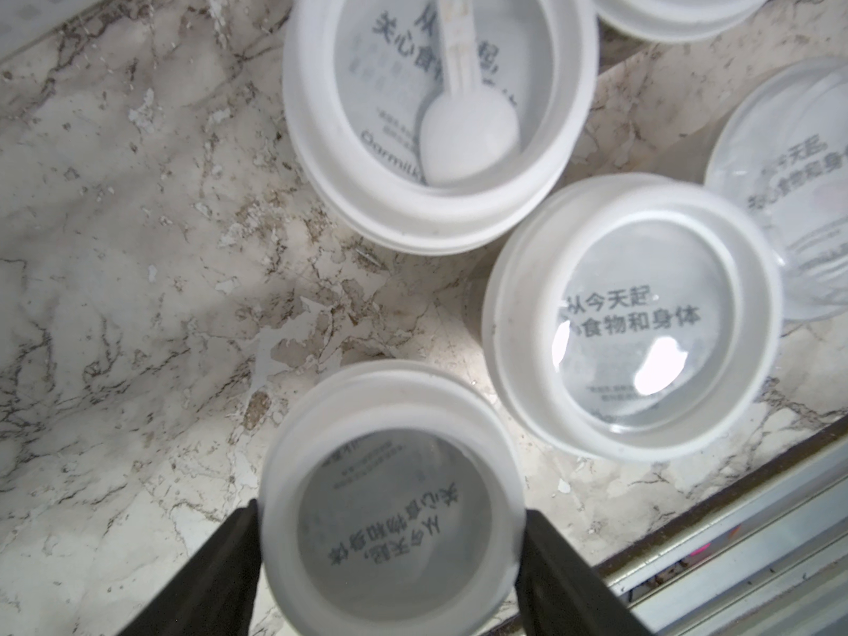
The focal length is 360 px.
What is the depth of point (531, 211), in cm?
8.8
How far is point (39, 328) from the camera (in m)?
0.146
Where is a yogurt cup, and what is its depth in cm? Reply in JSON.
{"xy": [630, 321], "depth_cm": 9.0}
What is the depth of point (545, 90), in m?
0.077
